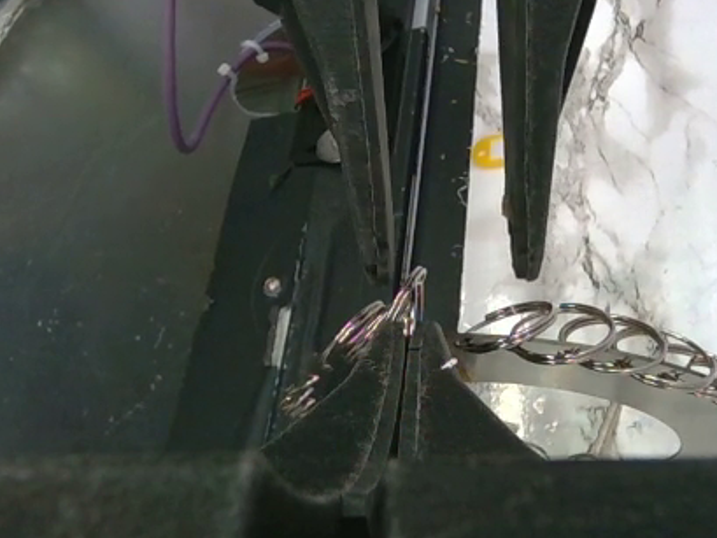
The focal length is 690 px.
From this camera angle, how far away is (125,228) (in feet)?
1.622

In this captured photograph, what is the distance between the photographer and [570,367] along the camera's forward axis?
0.144m

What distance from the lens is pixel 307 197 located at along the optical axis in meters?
0.436

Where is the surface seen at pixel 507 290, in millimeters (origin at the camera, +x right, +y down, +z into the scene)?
(77, 11, 352)

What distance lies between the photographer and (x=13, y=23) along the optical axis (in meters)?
0.691

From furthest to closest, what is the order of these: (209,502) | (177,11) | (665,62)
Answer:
1. (177,11)
2. (665,62)
3. (209,502)

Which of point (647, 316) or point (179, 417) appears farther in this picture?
point (179, 417)

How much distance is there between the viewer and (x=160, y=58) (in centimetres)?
57.6

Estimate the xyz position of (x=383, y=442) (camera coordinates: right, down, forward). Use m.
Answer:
(0.003, 0.021, 0.085)

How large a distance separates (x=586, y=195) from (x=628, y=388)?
230 millimetres

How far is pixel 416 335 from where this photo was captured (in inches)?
5.22

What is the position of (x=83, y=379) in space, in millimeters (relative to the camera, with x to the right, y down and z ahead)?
(-167, 67, 444)

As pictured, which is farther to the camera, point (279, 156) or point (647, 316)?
point (279, 156)

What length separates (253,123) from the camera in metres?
0.490

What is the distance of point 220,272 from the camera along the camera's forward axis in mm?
437

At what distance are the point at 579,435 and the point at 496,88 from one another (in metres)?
0.219

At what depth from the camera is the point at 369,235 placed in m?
0.128

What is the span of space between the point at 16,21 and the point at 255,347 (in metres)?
0.490

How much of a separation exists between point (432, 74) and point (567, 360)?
0.345 meters

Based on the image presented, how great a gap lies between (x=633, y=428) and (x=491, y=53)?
25.3 cm

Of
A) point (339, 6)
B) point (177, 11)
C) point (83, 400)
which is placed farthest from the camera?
point (177, 11)

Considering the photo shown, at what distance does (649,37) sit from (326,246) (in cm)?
22.8

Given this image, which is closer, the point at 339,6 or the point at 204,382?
the point at 339,6
